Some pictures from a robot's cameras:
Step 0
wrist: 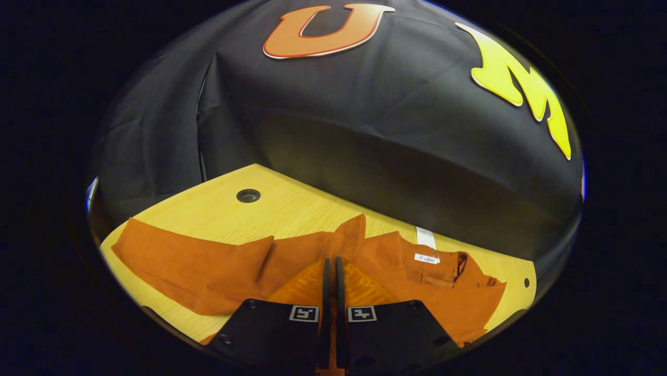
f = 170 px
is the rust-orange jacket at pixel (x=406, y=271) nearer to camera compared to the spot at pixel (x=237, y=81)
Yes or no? yes
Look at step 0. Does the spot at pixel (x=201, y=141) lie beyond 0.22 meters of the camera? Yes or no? yes
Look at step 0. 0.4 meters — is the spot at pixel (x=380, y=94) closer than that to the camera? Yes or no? yes
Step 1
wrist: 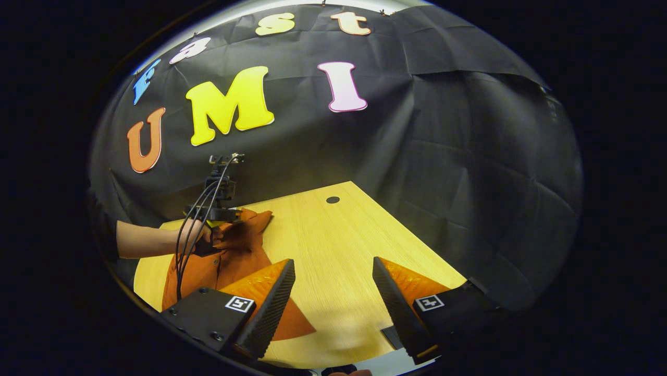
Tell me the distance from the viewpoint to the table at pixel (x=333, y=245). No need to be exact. 0.43 meters
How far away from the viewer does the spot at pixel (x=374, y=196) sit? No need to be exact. 0.89 meters
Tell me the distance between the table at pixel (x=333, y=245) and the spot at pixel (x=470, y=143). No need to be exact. 0.69 meters
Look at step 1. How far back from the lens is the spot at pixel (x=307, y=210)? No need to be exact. 0.63 meters
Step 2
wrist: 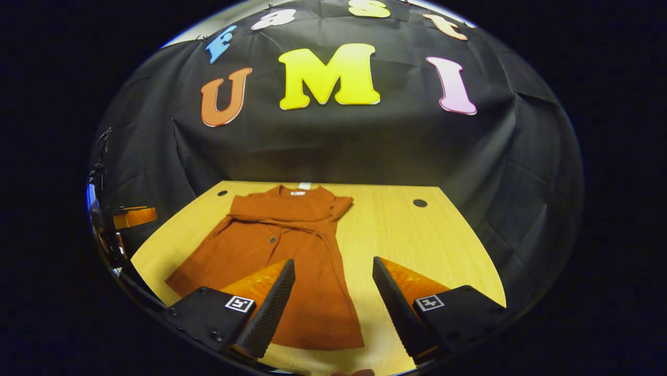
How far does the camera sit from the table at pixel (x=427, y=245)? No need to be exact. 0.36 meters
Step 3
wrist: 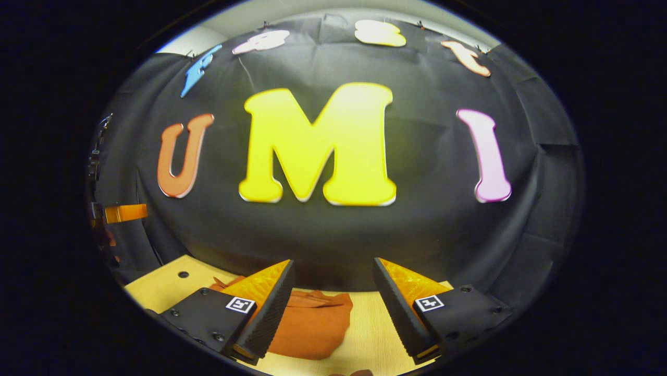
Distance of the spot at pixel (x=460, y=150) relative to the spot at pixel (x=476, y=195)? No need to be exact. 0.14 meters
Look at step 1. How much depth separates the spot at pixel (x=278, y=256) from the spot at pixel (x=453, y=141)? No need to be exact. 0.16 meters
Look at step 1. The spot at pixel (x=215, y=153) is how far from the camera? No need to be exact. 0.53 meters
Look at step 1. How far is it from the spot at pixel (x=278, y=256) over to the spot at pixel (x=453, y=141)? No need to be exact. 0.82 meters
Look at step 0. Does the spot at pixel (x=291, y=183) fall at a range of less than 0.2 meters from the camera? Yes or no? no
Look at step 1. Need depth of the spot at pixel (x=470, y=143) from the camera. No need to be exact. 0.49 meters
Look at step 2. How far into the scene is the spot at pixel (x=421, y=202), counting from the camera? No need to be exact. 0.57 meters
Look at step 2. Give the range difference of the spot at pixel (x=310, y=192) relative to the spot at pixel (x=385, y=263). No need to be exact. 0.53 meters
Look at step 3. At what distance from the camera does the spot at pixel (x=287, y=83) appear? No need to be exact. 0.34 meters
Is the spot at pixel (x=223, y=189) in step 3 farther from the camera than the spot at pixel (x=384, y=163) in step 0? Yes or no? yes
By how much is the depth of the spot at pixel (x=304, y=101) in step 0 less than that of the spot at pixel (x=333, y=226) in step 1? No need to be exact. 0.24 meters
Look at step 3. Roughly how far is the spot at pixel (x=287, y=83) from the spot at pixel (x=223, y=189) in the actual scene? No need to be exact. 0.35 meters
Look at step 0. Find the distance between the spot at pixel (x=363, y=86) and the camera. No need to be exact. 0.22 meters
